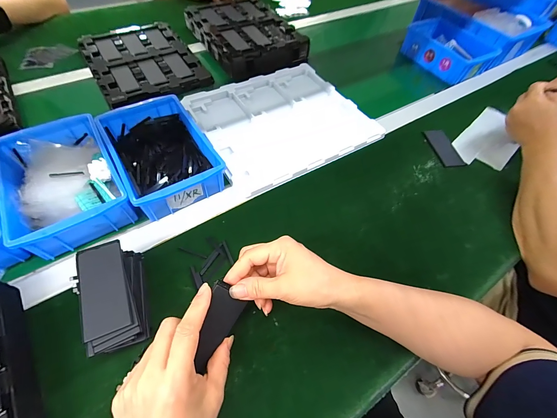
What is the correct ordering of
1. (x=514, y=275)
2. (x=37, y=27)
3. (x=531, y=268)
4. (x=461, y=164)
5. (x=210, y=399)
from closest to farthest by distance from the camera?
1. (x=210, y=399)
2. (x=531, y=268)
3. (x=461, y=164)
4. (x=514, y=275)
5. (x=37, y=27)

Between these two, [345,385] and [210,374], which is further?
[345,385]

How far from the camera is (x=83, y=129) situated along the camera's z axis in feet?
1.386

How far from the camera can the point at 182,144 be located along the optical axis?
0.456m

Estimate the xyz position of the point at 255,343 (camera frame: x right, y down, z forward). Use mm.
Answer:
(-27, 158, 308)

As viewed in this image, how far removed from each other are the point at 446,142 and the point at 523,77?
485 millimetres

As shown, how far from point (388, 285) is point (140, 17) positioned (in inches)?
36.63

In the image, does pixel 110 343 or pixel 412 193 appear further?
pixel 412 193

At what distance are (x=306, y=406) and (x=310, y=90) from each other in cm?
57.8

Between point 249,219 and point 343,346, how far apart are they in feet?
0.687

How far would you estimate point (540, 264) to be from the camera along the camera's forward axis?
0.374m

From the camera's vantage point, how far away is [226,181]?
43.5 centimetres

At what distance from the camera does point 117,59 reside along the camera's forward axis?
1.929 feet

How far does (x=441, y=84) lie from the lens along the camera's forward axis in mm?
689

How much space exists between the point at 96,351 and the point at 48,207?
0.224 meters

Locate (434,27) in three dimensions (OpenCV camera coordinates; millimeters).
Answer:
(465, -542, 780)

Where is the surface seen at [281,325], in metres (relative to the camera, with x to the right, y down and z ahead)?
(0.004, 0.143, 0.320)

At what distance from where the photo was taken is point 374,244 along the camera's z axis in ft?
1.289

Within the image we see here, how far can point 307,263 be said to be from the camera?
0.253 metres

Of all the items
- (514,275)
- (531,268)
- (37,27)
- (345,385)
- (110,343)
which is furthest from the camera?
(37,27)

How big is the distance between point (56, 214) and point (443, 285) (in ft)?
1.789

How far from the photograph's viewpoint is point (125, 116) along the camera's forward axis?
1.440ft

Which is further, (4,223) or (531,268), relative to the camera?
(531,268)
